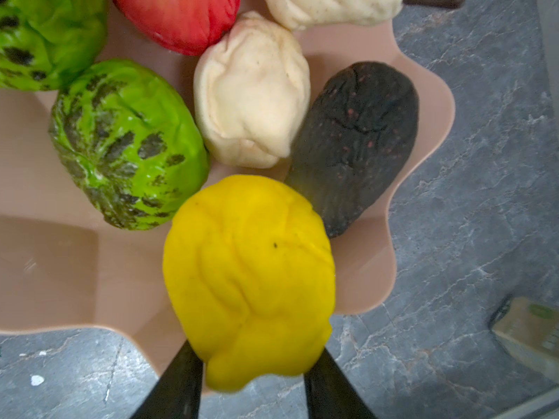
dist the dark avocado at 358,145 to the peach bowl at 25,261:
0.161 meters
more distant of the surface at 269,312 / the dark avocado at 358,145:
the dark avocado at 358,145
the peach bowl at 25,261 camera range:
0.097 meters
the red apple at 180,21 distance to camera:
0.101 meters
real distance the yellow lemon at 248,267 to the red apple at 180,21:
0.107 meters
the surface at 135,315 distance from lens:
0.115 meters
